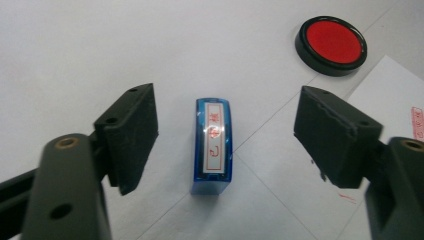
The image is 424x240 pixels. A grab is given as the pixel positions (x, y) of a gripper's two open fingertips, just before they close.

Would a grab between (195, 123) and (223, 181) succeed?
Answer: No

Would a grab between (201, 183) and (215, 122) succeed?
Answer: No

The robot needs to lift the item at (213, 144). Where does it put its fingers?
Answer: [[175, 150], [240, 152]]

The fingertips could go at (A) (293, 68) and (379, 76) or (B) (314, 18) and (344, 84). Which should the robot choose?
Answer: B

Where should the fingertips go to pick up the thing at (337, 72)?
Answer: [[291, 24], [368, 73]]

